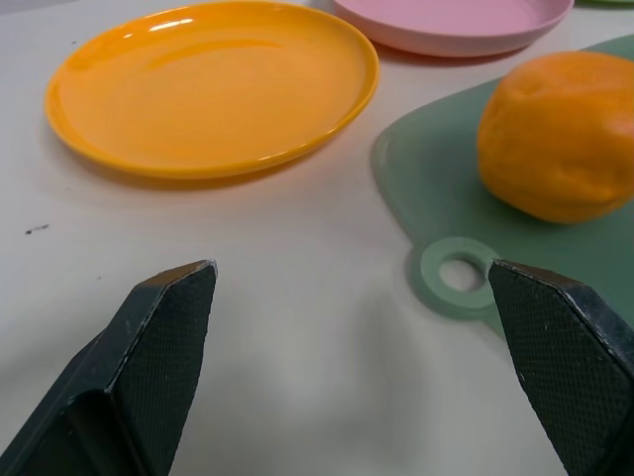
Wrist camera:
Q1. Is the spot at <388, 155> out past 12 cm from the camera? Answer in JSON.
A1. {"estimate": true}

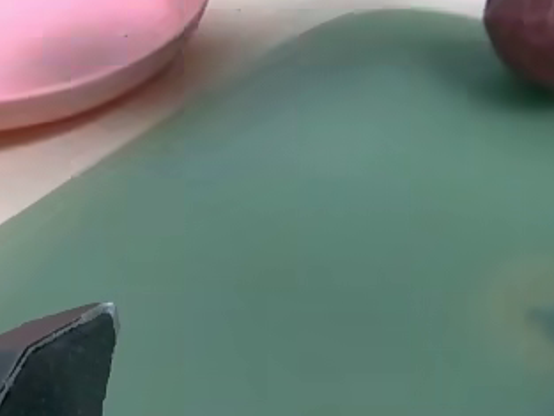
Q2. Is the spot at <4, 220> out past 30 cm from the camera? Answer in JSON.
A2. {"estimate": false}

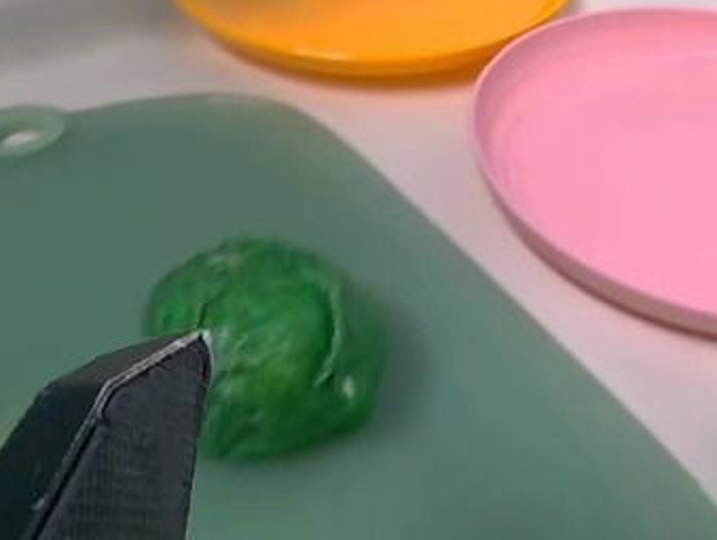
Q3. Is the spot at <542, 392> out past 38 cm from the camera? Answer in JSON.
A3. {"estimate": false}

